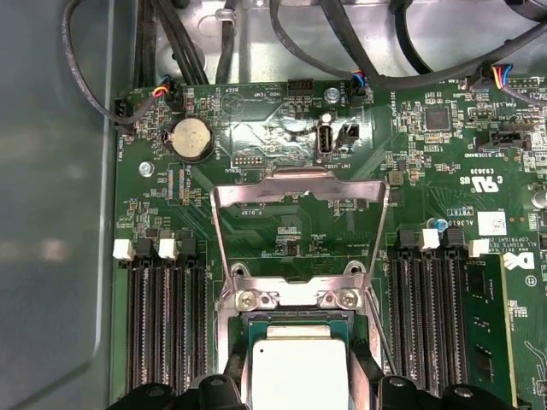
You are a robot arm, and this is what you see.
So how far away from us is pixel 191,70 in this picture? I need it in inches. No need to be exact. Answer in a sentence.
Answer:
Seen from the camera, pixel 191,70 lies at a depth of 7 in.
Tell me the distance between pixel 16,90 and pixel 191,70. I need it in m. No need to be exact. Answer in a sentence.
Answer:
The distance from pixel 16,90 to pixel 191,70 is 0.09 m.
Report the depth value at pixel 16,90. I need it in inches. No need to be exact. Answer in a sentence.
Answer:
The camera sees pixel 16,90 at a depth of 5 in.
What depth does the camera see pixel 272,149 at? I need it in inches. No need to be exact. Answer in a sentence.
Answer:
Pixel 272,149 is at a depth of 7 in.
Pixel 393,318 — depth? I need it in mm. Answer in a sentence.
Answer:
Relative to the camera, pixel 393,318 sits at a depth of 156 mm.
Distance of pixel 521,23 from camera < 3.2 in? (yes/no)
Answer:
no
